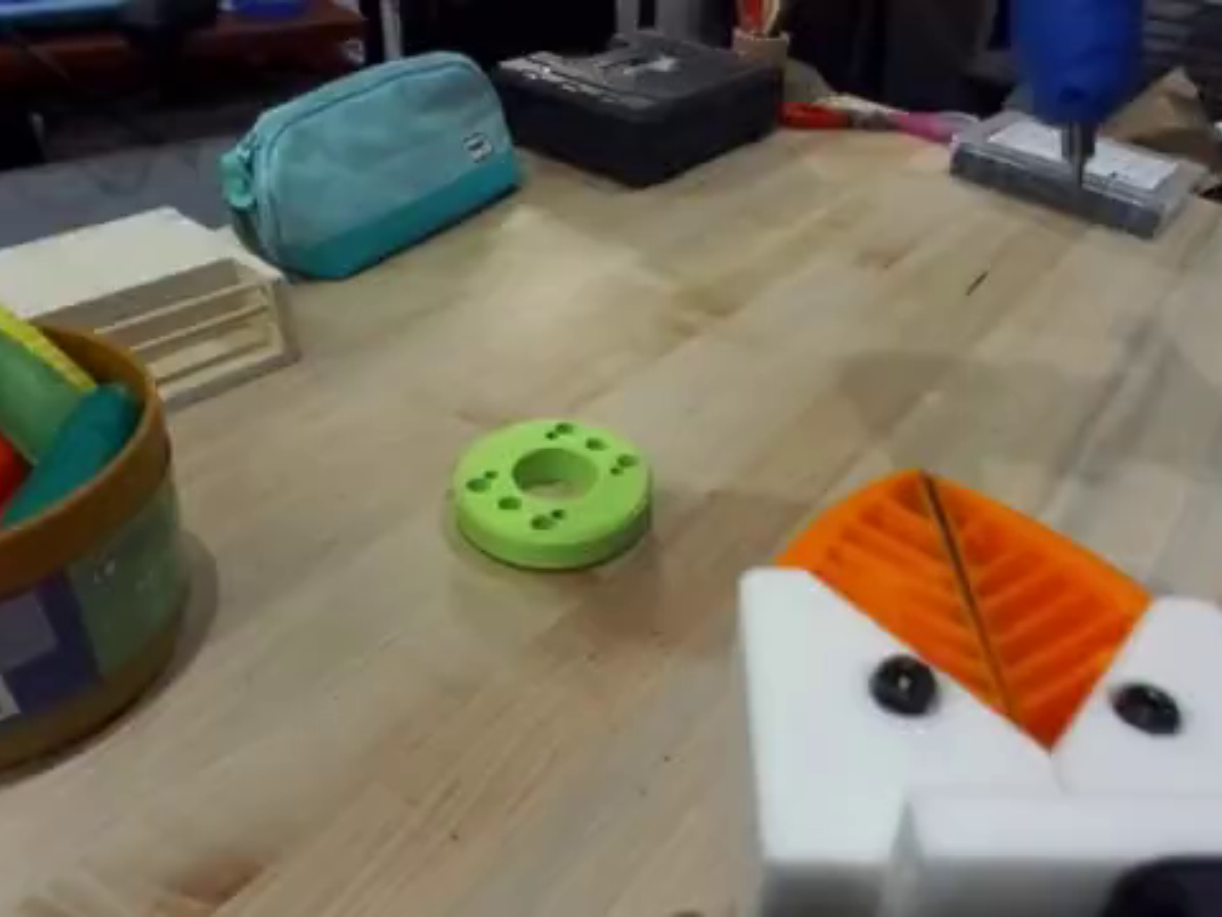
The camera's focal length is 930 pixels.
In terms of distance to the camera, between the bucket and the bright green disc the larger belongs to the bright green disc.
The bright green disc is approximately 84 mm in width.
